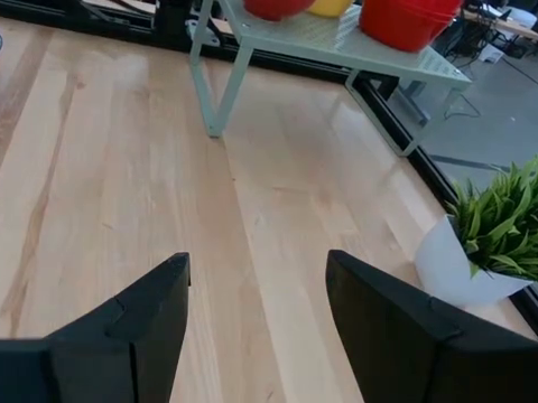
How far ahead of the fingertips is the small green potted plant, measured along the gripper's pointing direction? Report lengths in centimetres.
About 16.7 cm, forward only.
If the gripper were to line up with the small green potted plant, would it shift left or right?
Confirmed: right.
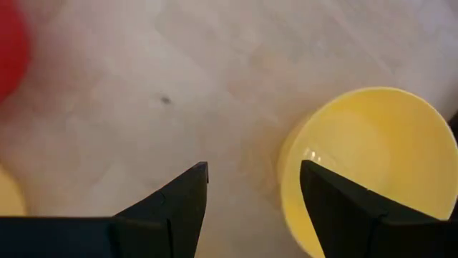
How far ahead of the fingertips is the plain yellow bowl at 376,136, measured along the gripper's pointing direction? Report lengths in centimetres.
About 7.7 cm, forward only.
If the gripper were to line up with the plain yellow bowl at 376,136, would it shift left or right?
Confirmed: right.
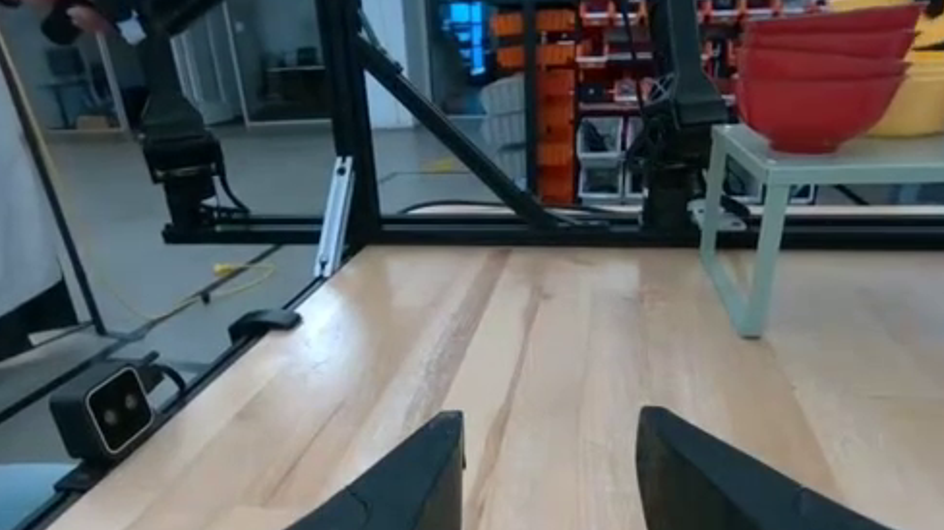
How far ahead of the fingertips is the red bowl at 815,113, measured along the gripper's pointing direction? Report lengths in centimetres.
About 37.6 cm, forward only.
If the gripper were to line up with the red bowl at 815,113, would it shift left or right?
Confirmed: right.
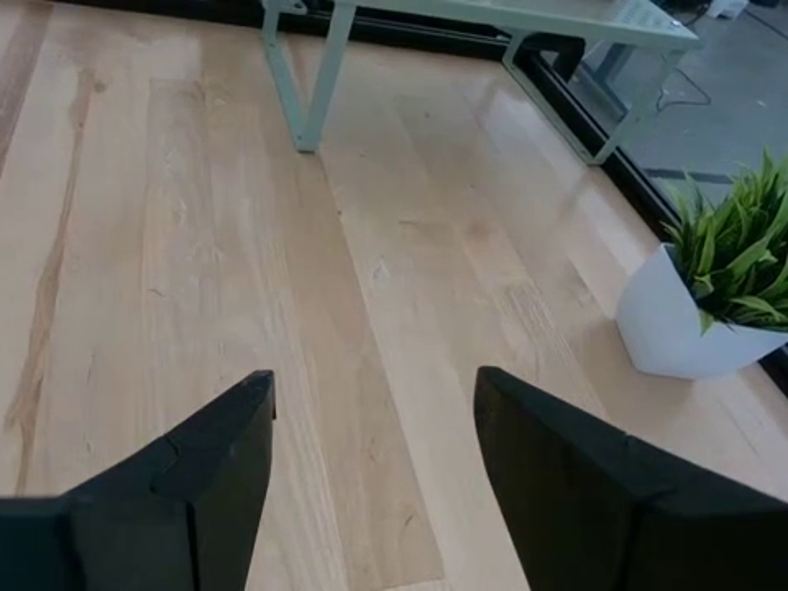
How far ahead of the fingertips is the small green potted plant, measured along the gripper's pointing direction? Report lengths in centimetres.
About 17.5 cm, forward only.
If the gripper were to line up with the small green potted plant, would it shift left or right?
Confirmed: right.
